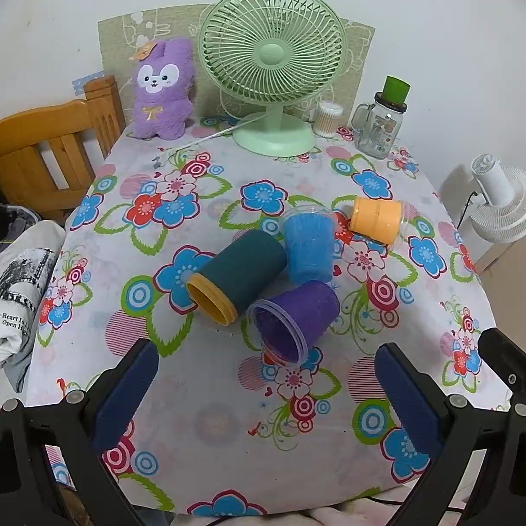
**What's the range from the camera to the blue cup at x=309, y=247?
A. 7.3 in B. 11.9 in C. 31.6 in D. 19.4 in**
B

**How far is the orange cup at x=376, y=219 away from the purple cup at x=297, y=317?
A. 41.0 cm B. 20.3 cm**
B

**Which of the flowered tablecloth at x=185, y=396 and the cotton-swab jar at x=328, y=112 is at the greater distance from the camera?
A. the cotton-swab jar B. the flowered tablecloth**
A

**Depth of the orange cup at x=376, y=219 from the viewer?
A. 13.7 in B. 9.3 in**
A

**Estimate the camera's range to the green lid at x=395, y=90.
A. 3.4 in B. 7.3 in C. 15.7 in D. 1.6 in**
C

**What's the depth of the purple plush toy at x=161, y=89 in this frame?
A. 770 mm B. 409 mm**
B

